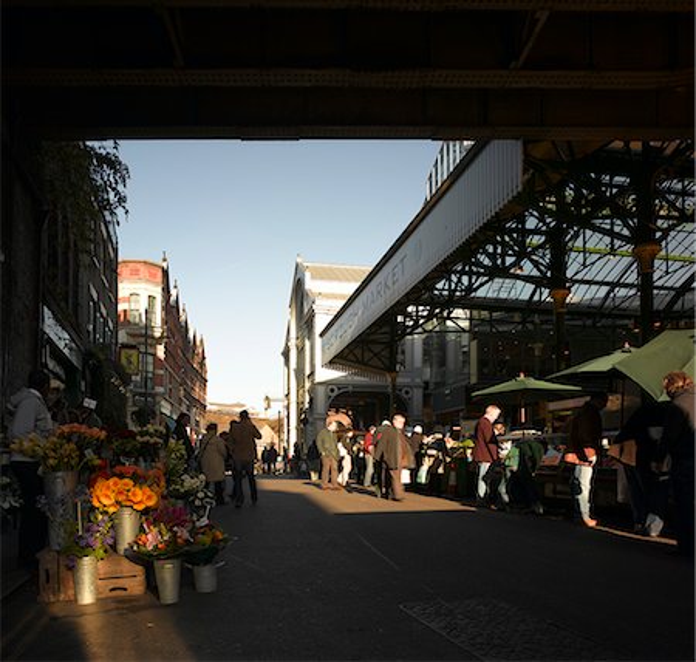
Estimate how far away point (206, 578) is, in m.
6.96
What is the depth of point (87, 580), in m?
6.56
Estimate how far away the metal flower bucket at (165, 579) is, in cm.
653.1
